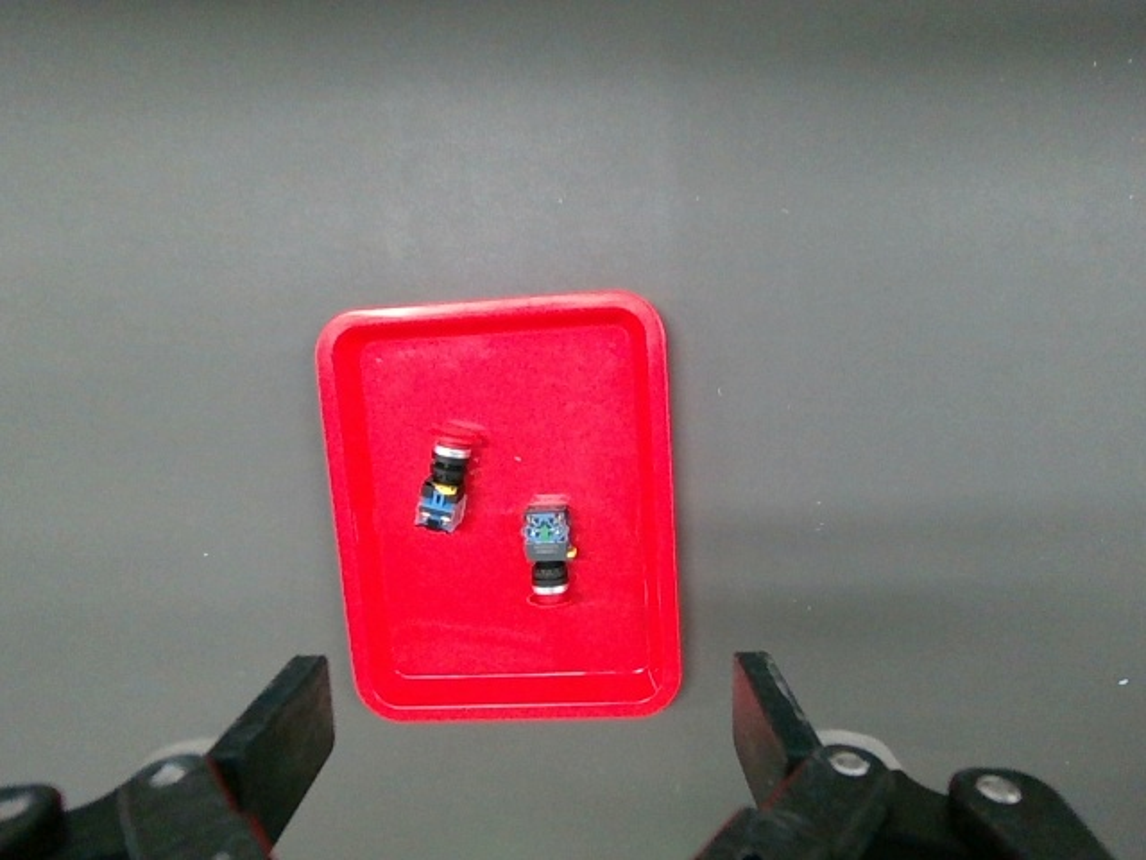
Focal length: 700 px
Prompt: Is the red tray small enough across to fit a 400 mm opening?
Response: Yes

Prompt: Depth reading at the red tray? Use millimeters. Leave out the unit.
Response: 545

